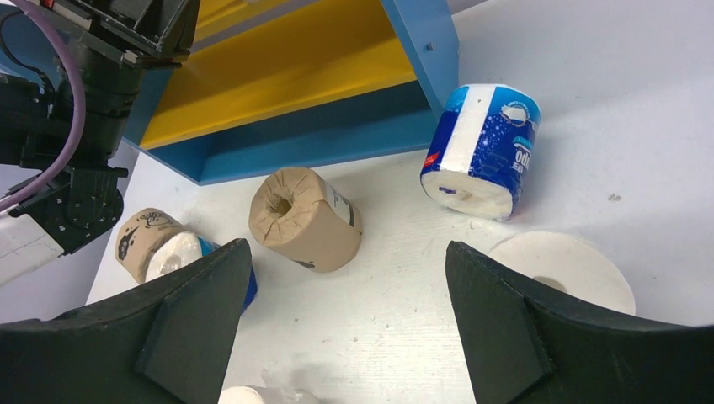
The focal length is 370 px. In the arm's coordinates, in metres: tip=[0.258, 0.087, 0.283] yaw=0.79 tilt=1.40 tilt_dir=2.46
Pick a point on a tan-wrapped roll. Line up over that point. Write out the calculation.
Tan-wrapped roll: at (306, 222)
Going straight down, the gripper lands at: (481, 338)
Offset right in the image ≈ -0.150 m
Offset up in the image ≈ 0.119 m
Image right, in the arm's axes = (cos(yaw), sin(yaw)) = (cos(0.79), sin(0.79)) = (0.704, 0.710)
Image up, in the arm's axes = (-sin(yaw), cos(yaw)) = (-0.710, 0.704)
Move = offset right × image right + offset up × image up = -0.150 × (0.704, 0.710) + 0.119 × (-0.710, 0.704) = (-0.190, -0.023) m
New position = tip + move = (0.258, 0.087) + (-0.190, -0.023) = (0.068, 0.064) m
Length of the move = √((-0.190)² + (-0.023)²) = 0.191 m
Lined up before the move (within 0.02 m)? 0.191 ≥ 0.02, so no
